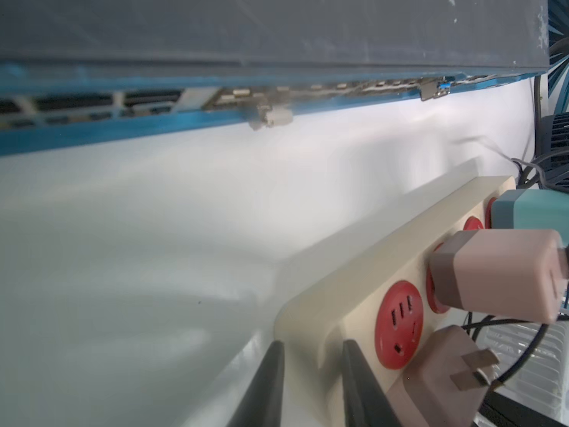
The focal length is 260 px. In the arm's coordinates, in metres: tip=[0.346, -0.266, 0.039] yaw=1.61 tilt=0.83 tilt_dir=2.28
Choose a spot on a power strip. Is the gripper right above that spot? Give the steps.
Power strip: at (331, 313)
Where the gripper would land: (311, 350)
Error right in the picture ≈ 0.009 m
Error up in the picture ≈ 0.011 m
Picture right, in the arm's axes = (cos(yaw), sin(yaw)) = (cos(1.61), sin(1.61)) = (-0.039, 0.999)
Picture up, in the arm's axes = (-sin(yaw), cos(yaw)) = (-0.999, -0.039)
Move = error right × picture right + error up × picture up = 0.009 × (-0.039, 0.999) + 0.011 × (-0.999, -0.039) = (-0.011, 0.009) m
Goal = tip + move = (0.346, -0.266) + (-0.011, 0.009) = (0.335, -0.257) m
Distance to move = √((-0.011)² + 0.009²) = 0.014 m
Lined up (within 0.02 m)? 0.014 < 0.02, so yes
